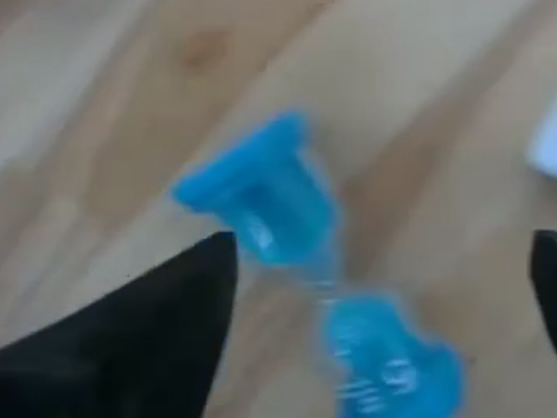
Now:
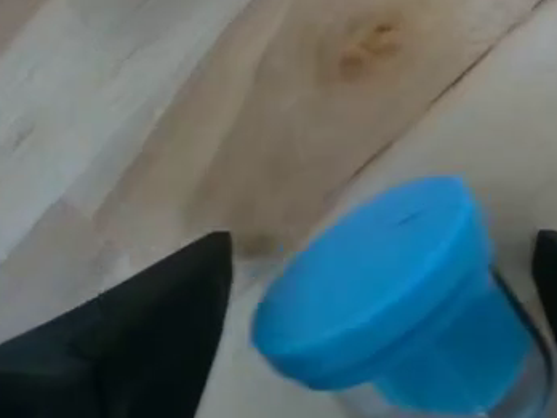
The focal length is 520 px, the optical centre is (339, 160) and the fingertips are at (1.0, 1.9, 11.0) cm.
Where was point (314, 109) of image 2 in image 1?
[178, 87]
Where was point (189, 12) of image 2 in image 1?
[97, 30]
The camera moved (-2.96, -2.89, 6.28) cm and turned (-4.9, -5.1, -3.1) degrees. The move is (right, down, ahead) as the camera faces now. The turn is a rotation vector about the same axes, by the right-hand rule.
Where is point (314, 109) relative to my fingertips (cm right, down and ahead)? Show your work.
Match in image 1: (178, 87)
Lens distortion: small
With the camera's turn undone = (178, 87) rotated by (4.9, 5.1, 3.1) degrees = (231, 36)
Disparity in x = 231 - 314 = -83 px
Pixels from centre = 231 - 339 = -108 px
Depth = (focal length × move right - pixels from centre × move ahead) / disparity = (520 × (-2.96) - (-108) × 6.28) / (-83) = (-1539.2 - (-678.24)) / (-83) = -860.96 / (-83) = 10.4 cm
Right of the camera = (x - centre x) × depth / focal length = (314 - 339) × 10.4 / 520 = -0.5 cm
Down from the camera = (y - centre y) × depth / focal length = (109 - 160) × 10.4 / 520 = -1.0 cm
From the fingertips = (right, down, depth) - fingertips = (-0.5, -1.0, 10.4) - (1.0, 1.9, 11.0) = (-1.5, -2.9, -0.6) cm
Would the fingertips close on that exact spot? no
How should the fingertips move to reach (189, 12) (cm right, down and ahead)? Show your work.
Match in image 1: (97, 30)
Lens distortion: small
With the camera's turn undone = (97, 30) rotated by (4.9, 5.1, 3.1) degrees = (154, -24)
Disparity in y = -24 - 12 = -36 px
Pixels from centre = -24 - 160 = -184 px
Depth = (focal length × move down - pixels from centre × move ahead) / disparity = (520 × (-2.89) - (-184) × 6.28) / (-36) = (-1502.8 - (-1155.52)) / (-36) = -347.28 / (-36) = 9.6 cm
Right of the camera = (x - centre x) × depth / focal length = (189 - 339) × 9.6 / 520 = -2.8 cm
Down from the camera = (y - centre y) × depth / focal length = (12 - 160) × 9.6 / 520 = -2.7 cm
From the fingertips = (right, down, depth) - fingertips = (-2.8, -2.7, 9.6) - (1.0, 1.9, 11.0) = (-3.8, -4.6, -1.4) cm
Would the fingertips close on that exact spot? no
